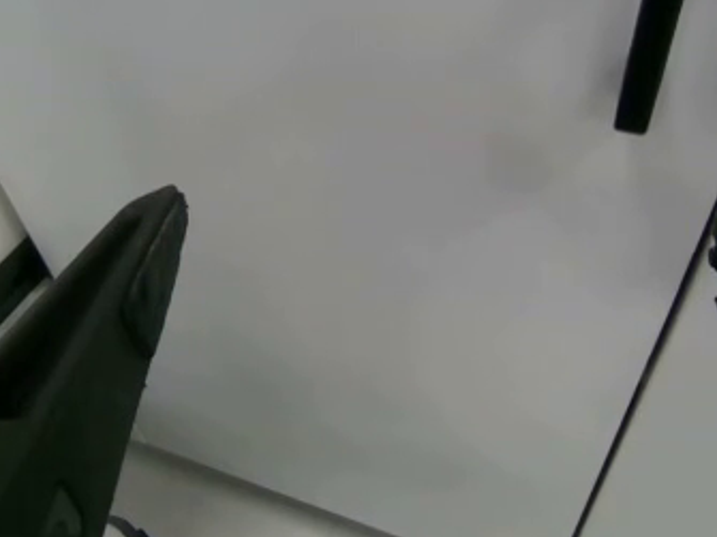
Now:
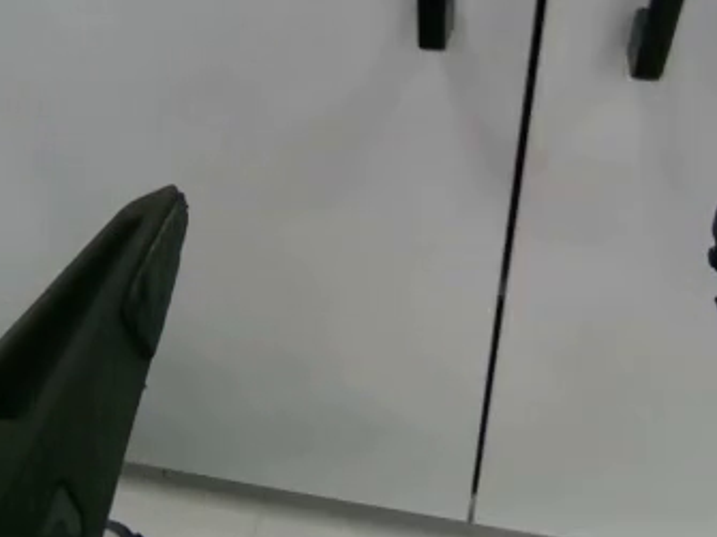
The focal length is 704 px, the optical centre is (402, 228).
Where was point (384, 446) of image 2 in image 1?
[474, 503]
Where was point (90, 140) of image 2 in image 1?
[214, 171]
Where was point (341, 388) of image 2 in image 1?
[439, 444]
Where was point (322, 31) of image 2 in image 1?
[495, 93]
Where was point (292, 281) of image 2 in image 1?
[407, 337]
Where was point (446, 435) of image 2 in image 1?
[545, 506]
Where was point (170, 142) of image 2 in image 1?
[299, 184]
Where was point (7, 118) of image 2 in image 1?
[131, 140]
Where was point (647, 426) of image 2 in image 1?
out of view
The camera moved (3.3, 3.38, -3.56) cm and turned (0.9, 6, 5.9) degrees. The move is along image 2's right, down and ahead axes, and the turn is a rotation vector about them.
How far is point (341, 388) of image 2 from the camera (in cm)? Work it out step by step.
In image 1: (439, 444)
Lens distortion: small
With the camera's turn undone = (439, 444) rotated by (-0.9, -6, -5.9) degrees = (388, 455)
Shift in y = 455 − 388 = 67 px
Pixels from centre = 455 − 228 = 227 px
Depth = (focal length × move down − pixels from centre × move ahead) ÷ shift = (704 × 3.38 − 227 × (-3.56)) ÷ 67 = (2379.52 − (-808.12)) ÷ 67 = 3187.64 ÷ 67 = 47.6 cm
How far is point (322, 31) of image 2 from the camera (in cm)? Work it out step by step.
In image 1: (495, 93)
Lens distortion: small
With the camera's turn undone = (495, 93) rotated by (-0.9, -6, -5.9) degrees = (407, 100)
Shift in x = 407 − 322 = 85 px
Pixels from centre = 407 − 402 = 5 px
Depth = (focal length × move right − pixels from centre × move ahead) ÷ shift = (704 × 3.3 − 5 × (-3.56)) ÷ 85 = (2323.2 − (-17.8)) ÷ 85 = 2341 ÷ 85 = 27.5 cm
